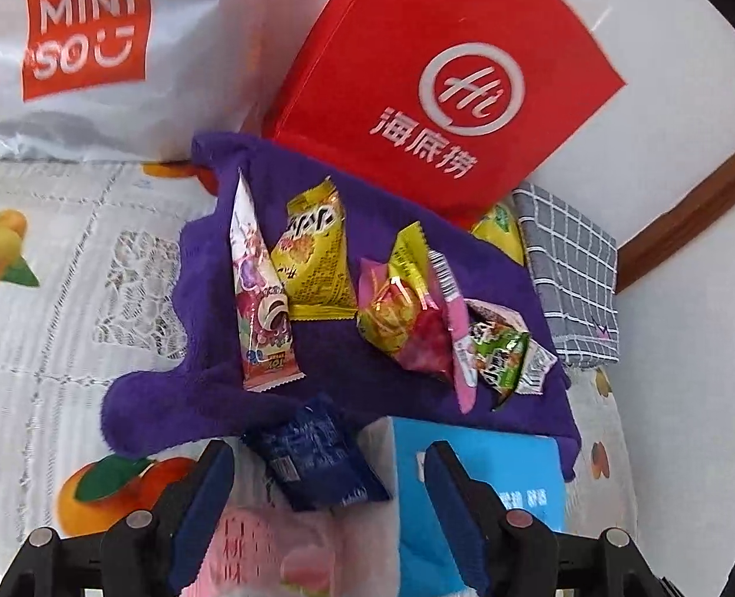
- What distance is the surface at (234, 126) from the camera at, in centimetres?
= 24.9
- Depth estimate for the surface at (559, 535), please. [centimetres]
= 6.5
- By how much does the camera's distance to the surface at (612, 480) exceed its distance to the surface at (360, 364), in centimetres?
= 14.1
